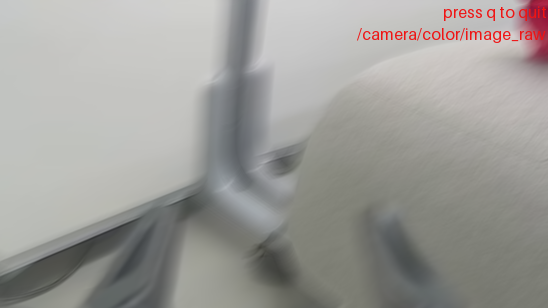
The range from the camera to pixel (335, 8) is 0.767 m.
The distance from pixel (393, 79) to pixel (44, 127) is 0.350 m.
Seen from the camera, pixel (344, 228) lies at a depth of 0.439 m.
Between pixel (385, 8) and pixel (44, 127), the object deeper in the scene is pixel (385, 8).
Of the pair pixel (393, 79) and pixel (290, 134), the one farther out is pixel (290, 134).
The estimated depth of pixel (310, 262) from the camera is 0.487 m.
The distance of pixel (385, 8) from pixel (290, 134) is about 0.280 m.
